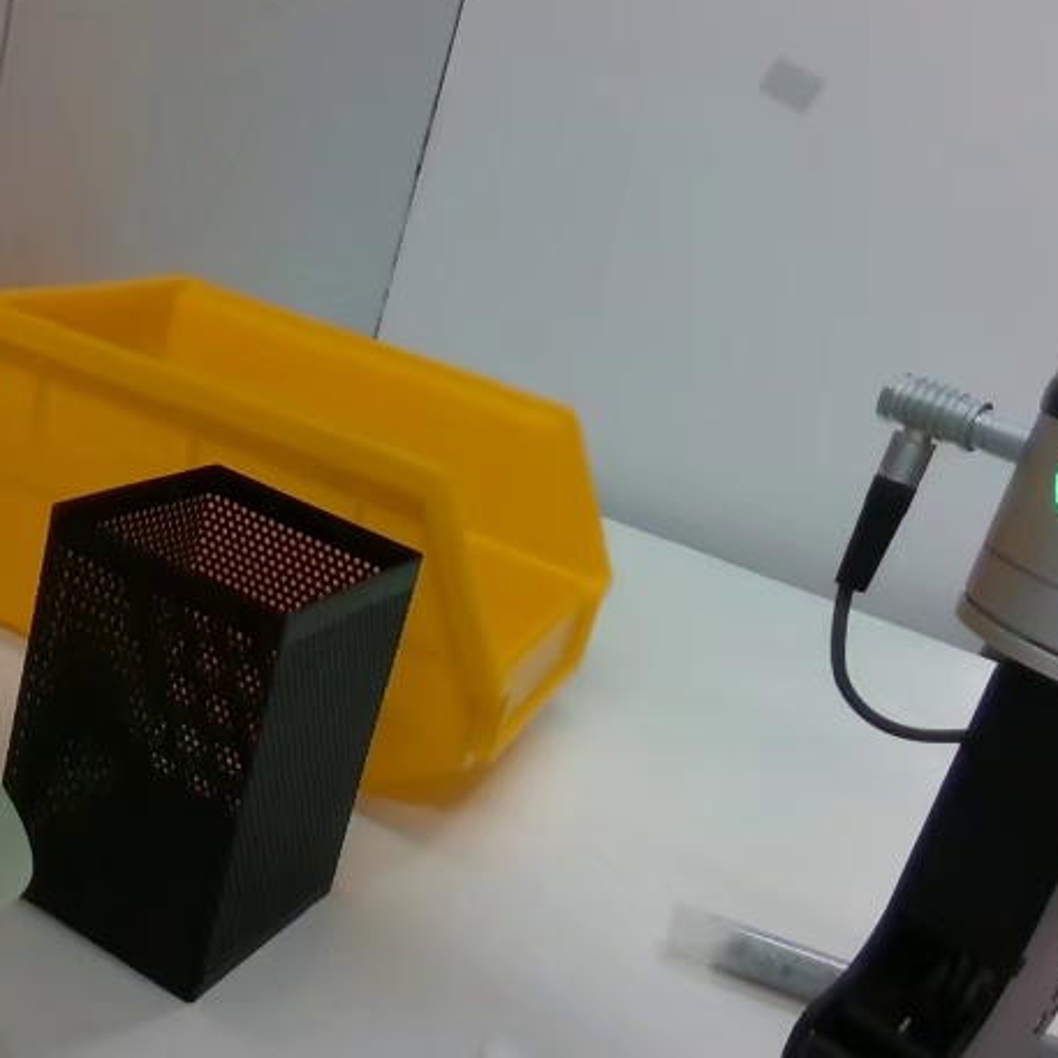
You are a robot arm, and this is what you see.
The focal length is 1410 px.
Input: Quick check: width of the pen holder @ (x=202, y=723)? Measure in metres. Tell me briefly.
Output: From the image, the width of the pen holder @ (x=202, y=723) is estimated at 0.099 metres.
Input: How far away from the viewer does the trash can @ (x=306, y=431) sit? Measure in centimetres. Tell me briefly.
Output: Relative to the camera, the trash can @ (x=306, y=431) sits at a depth of 43.4 centimetres.
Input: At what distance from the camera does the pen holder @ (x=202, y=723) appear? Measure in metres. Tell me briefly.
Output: In camera coordinates, the pen holder @ (x=202, y=723) has a depth of 0.339 metres.
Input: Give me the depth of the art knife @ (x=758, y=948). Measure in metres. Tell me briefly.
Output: Seen from the camera, the art knife @ (x=758, y=948) lies at a depth of 0.424 metres.
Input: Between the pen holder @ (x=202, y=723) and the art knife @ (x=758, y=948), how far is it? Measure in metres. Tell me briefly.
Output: As the crow flies, the art knife @ (x=758, y=948) to the pen holder @ (x=202, y=723) is 0.196 metres.
